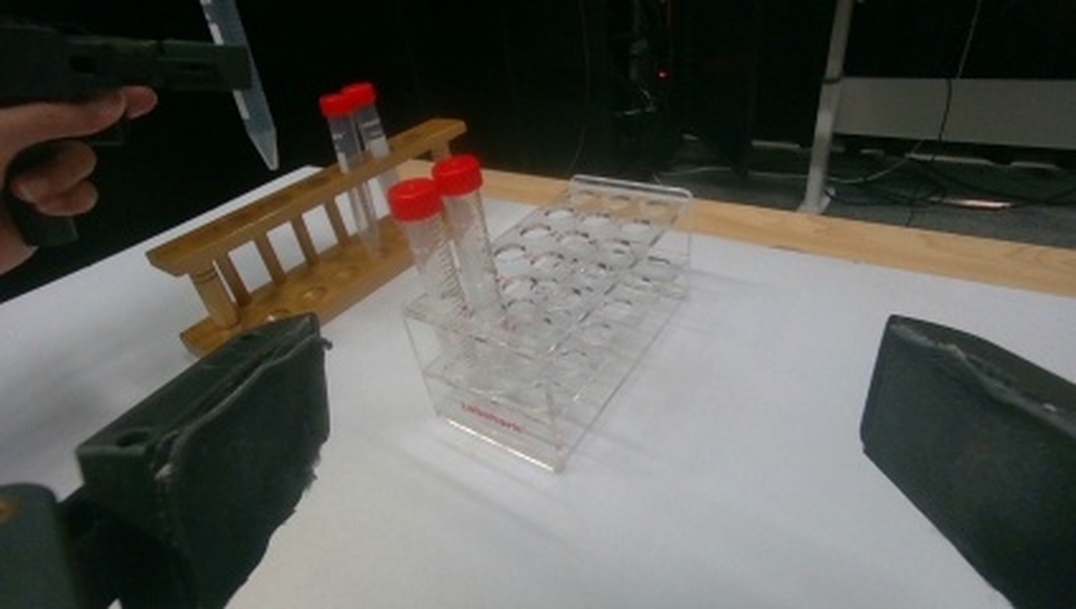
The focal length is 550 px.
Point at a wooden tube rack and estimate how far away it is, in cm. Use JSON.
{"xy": [338, 272], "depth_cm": 41.0}
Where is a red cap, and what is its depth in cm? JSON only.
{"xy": [417, 204], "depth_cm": 21.9}
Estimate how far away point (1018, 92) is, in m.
1.25
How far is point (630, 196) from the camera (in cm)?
32.0
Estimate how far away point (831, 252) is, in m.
0.41
